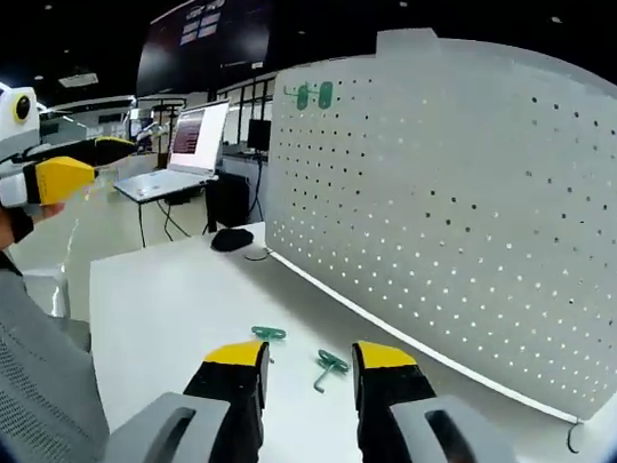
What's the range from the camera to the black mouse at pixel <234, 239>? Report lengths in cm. 53.8 cm.
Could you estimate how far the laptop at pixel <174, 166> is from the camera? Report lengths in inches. 30.9 in.
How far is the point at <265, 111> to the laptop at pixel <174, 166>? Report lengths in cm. 421.8 cm.
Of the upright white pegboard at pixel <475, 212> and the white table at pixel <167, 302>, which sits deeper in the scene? The white table.
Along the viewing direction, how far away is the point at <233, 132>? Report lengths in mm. 5049 mm.
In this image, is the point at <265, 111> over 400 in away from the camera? No.
